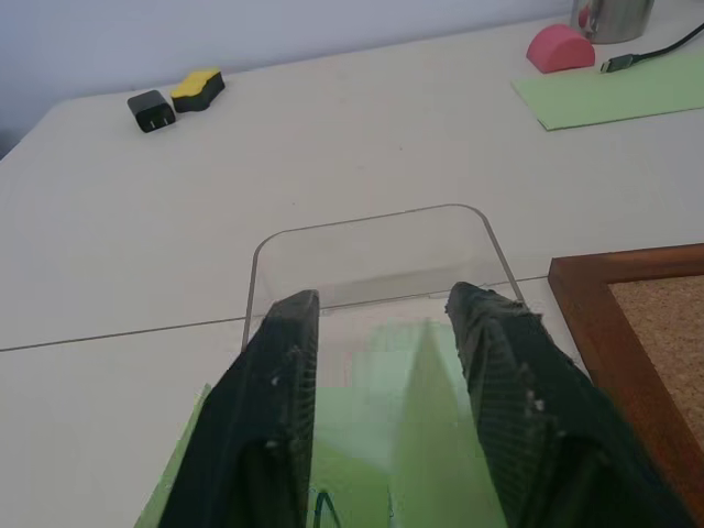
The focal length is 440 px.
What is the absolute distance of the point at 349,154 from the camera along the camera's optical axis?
14.07 inches

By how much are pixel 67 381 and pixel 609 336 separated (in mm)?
271

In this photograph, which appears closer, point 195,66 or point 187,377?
point 187,377

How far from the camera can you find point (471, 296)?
3.70 inches

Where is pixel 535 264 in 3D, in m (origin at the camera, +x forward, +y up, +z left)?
(0.231, 0.002, -0.097)

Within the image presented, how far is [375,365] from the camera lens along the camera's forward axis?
0.196 meters

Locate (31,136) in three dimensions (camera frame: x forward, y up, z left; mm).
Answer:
(506, 156, 381)

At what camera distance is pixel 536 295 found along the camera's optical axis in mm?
216

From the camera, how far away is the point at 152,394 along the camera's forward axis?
21.7 centimetres

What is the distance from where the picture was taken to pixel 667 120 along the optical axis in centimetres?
31.8

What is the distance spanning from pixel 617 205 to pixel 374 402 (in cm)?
19.3

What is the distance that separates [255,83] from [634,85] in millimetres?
397

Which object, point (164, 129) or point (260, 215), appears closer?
point (260, 215)

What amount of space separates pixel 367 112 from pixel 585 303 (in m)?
0.283

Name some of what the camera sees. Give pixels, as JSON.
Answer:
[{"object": "green note", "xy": [424, 430]}]

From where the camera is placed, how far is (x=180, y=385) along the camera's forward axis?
21.7 centimetres

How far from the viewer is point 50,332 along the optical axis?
10.30 inches

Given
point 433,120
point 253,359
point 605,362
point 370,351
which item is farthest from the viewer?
point 433,120
